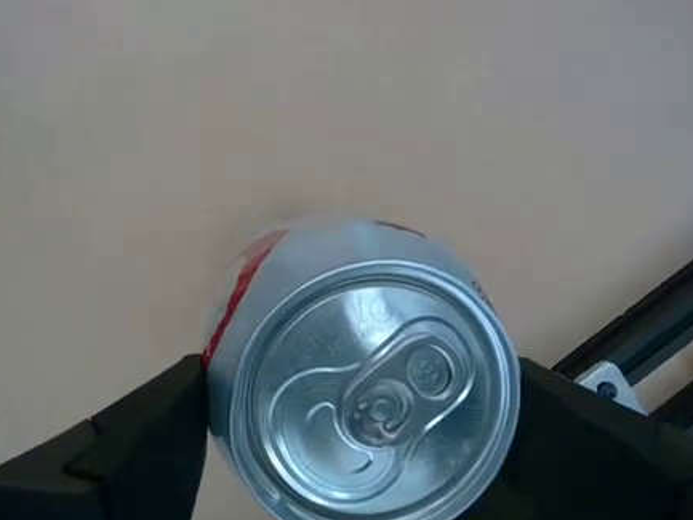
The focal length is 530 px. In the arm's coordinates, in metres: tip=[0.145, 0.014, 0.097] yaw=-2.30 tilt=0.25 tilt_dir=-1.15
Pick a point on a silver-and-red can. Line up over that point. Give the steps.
Silver-and-red can: at (360, 399)
Spot straight below the gripper: (357, 380)
Offset right in the picture ≈ -0.003 m
Offset up in the picture ≈ 0.002 m
Picture right, in the arm's axes = (cos(yaw), sin(yaw)) = (cos(-2.30), sin(-2.30)) = (-0.666, -0.746)
Picture up, in the arm's axes = (-sin(yaw), cos(yaw)) = (0.746, -0.666)
Move = offset right * picture right + offset up * picture up = -0.003 * (-0.666, -0.746) + 0.002 * (0.746, -0.666) = (0.003, 0.001) m
Goal = tip + move = (0.145, 0.014) + (0.003, 0.001) = (0.148, 0.015) m
Distance to move = sqrt(0.003^2 + 0.001^2) = 0.003 m
Lined up to begin with (within 0.02 m)? 0.003 < 0.02, so yes
